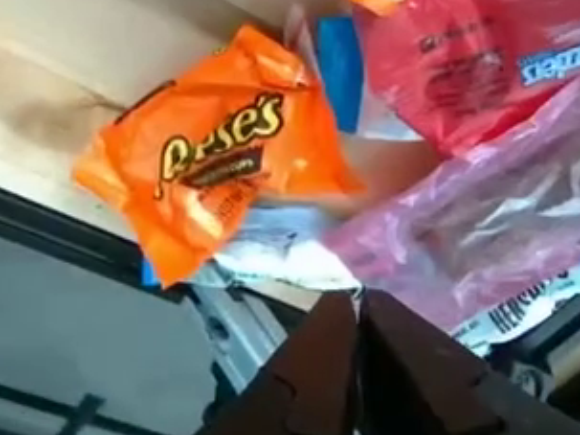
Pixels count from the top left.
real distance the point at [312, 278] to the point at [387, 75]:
7.4 centimetres
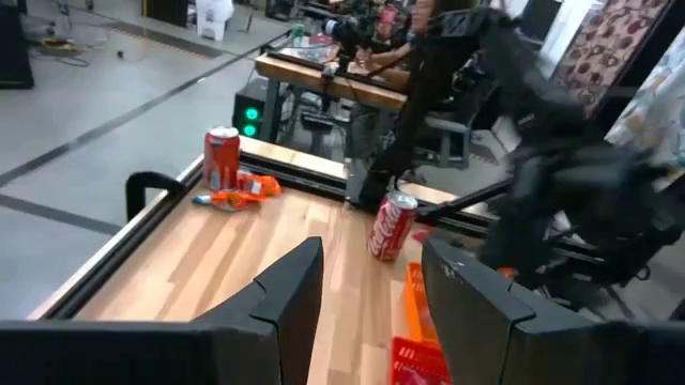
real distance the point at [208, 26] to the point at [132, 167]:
362.8 centimetres
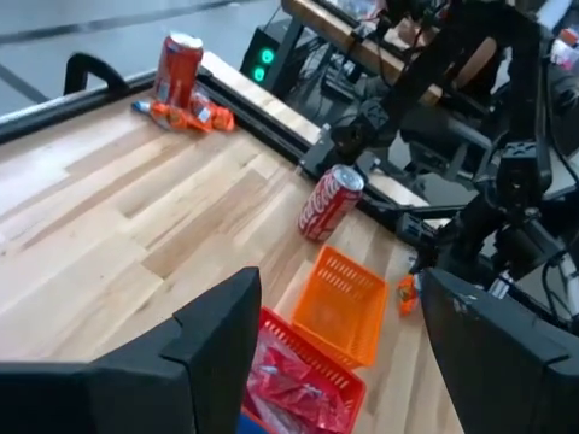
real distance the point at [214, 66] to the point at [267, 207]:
41.5 centimetres
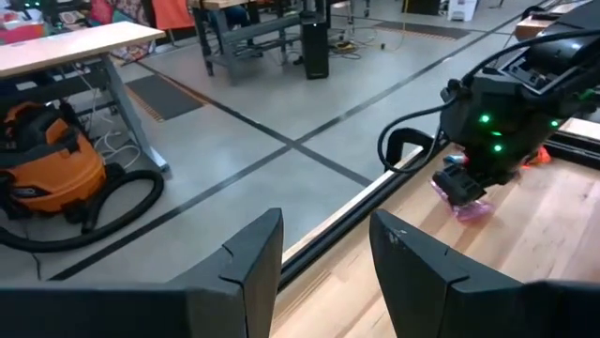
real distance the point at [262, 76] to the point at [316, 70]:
68.1 centimetres
